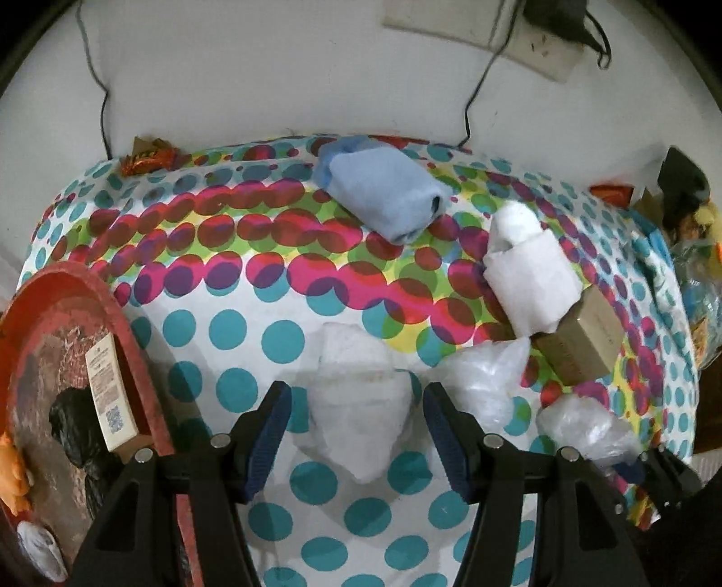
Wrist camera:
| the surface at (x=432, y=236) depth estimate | 18.2 cm |
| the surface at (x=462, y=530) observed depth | 11.3 cm |
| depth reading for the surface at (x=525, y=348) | 12.3 cm |
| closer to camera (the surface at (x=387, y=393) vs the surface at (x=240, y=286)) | the surface at (x=387, y=393) |
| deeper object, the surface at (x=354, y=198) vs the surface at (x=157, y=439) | the surface at (x=354, y=198) |
